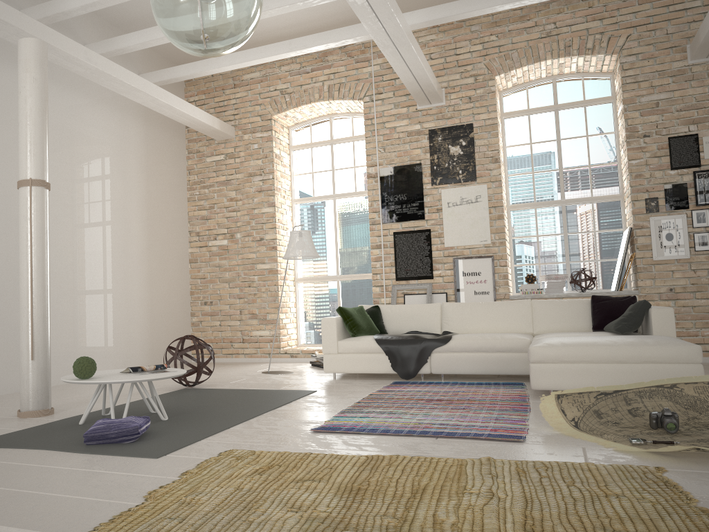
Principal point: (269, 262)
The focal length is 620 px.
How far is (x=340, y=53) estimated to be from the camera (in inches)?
357

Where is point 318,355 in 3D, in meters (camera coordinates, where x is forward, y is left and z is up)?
(7.96, -0.64, -1.20)

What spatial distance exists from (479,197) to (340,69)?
2770mm

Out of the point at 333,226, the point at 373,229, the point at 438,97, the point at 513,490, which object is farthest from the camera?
the point at 333,226

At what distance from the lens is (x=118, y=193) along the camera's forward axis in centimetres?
840

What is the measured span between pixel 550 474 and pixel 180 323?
289 inches

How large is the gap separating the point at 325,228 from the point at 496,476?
282 inches

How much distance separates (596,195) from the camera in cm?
818

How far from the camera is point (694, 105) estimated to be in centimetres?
718

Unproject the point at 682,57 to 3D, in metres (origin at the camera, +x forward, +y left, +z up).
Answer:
(7.26, -4.86, 2.42)

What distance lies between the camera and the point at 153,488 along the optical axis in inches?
109

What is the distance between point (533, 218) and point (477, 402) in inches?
178

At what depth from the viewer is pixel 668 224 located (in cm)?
722

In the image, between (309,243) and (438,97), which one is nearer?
(309,243)

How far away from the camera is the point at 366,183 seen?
949 cm

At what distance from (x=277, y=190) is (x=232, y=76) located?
2002 mm

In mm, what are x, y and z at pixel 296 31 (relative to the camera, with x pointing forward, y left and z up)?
(8933, -395, 3346)

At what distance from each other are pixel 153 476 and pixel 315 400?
248 cm

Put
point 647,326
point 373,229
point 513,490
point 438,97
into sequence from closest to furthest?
point 513,490, point 647,326, point 438,97, point 373,229

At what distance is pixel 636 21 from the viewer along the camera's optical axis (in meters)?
7.47

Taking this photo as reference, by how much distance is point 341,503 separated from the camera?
2431 millimetres

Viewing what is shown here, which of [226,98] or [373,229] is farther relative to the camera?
[226,98]

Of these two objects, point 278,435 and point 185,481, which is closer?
point 185,481
